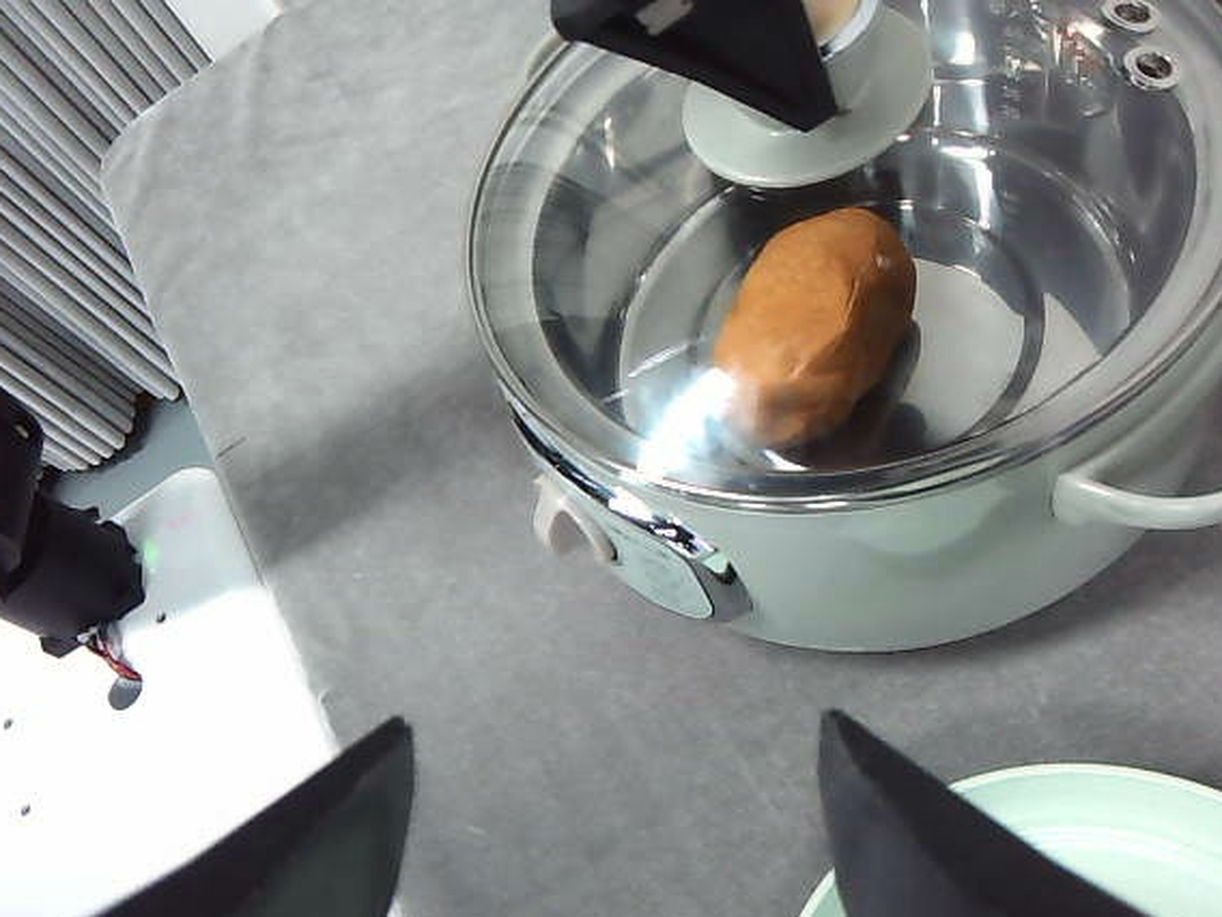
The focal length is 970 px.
Can you tell me whether the grey table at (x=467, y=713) or the potato is closer to the camera? potato
i wonder if the potato is wider than 4 centimetres
True or false? true
How much distance separates the camera from the green plate in centimeters? Just the number. 31.2
